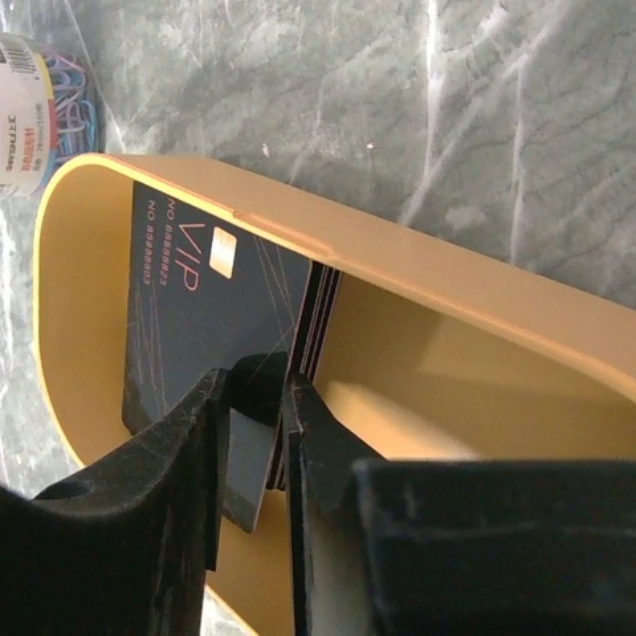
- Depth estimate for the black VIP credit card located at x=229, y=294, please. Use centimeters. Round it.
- 14 centimeters
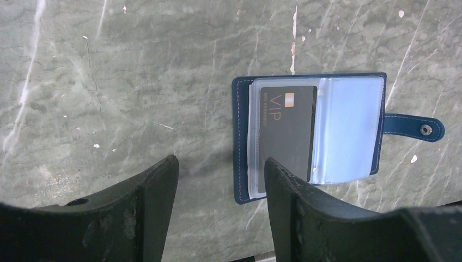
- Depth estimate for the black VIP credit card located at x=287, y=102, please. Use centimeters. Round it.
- 19 centimeters
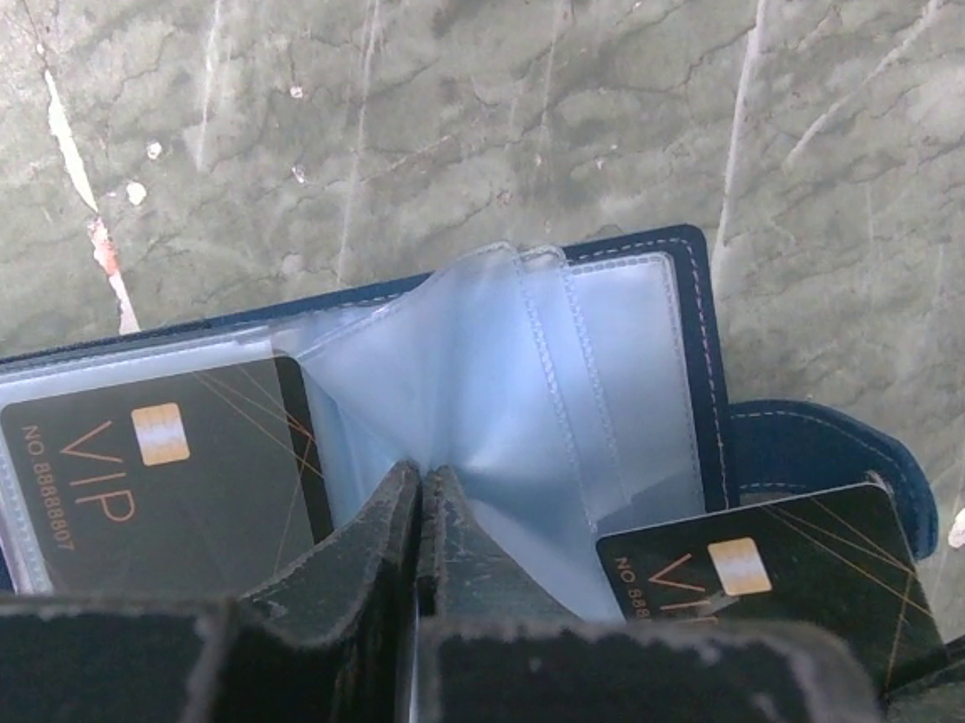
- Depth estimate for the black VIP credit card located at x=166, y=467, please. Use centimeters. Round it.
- 14 centimeters
